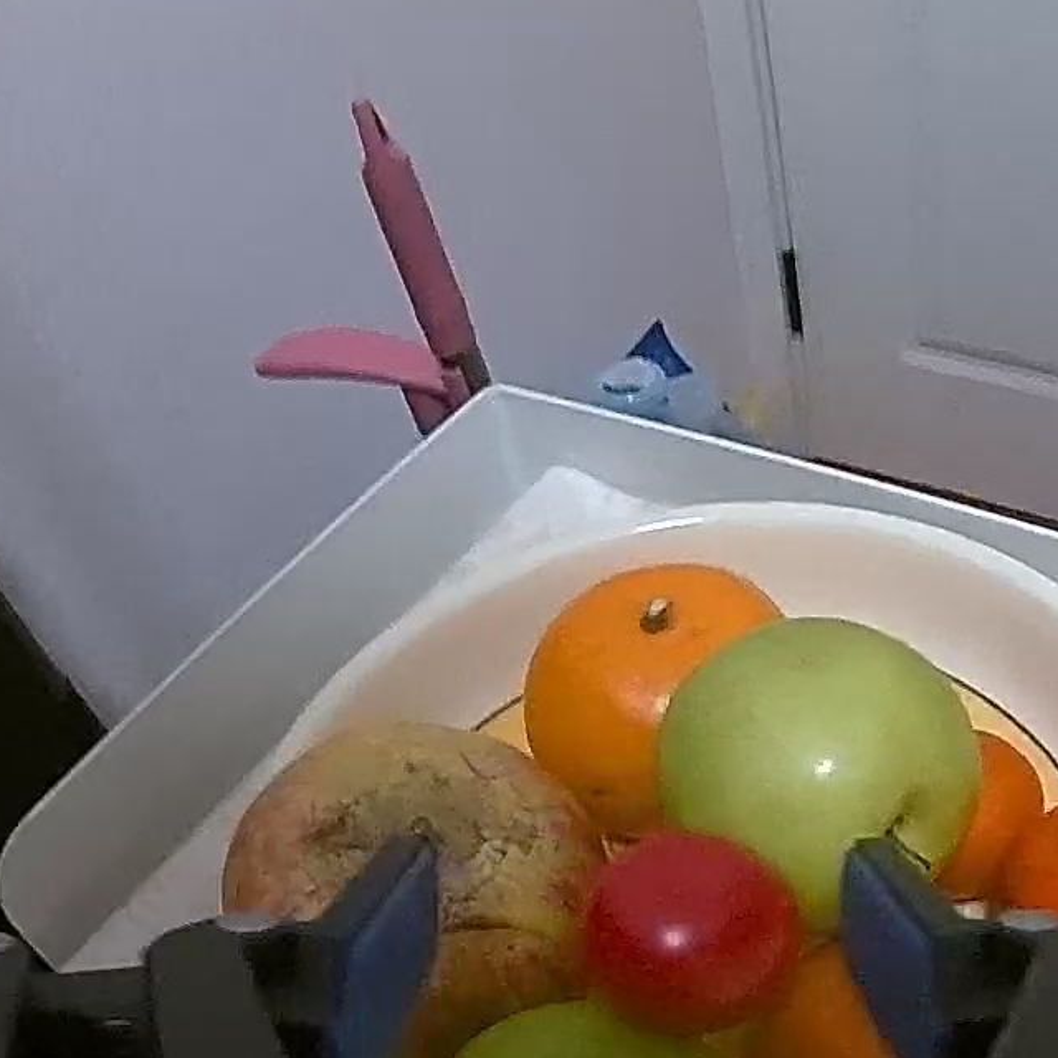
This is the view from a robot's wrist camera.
the red tomato at column 691, row 926 width across:
1.2 inches
estimated depth of the red tomato at column 691, row 926:
6.6 inches
